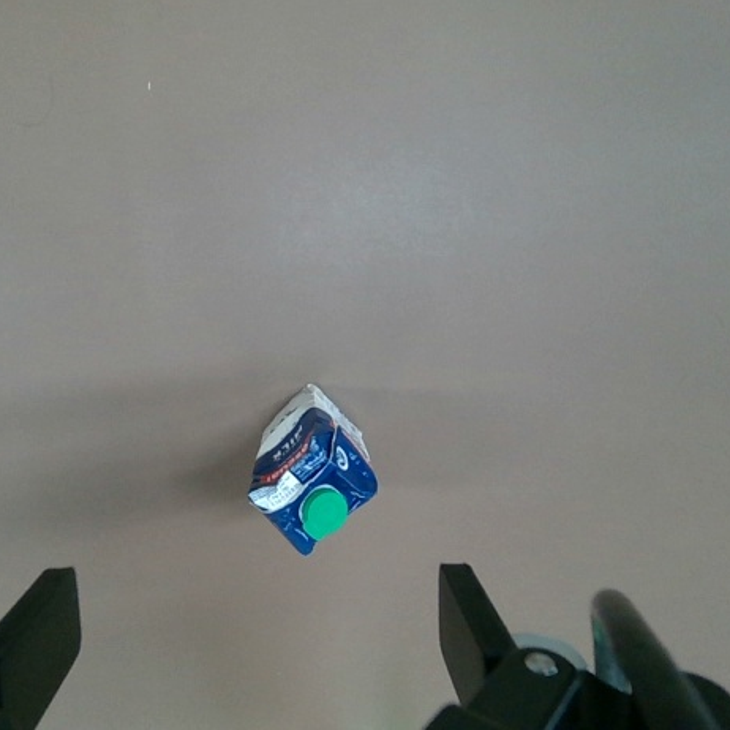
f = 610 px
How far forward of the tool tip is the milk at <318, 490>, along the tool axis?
It's 25.4 cm.

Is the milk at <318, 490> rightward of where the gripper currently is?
yes

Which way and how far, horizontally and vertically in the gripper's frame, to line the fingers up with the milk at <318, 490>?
It's 2.6 cm to the right and 6.5 cm down in the gripper's frame.

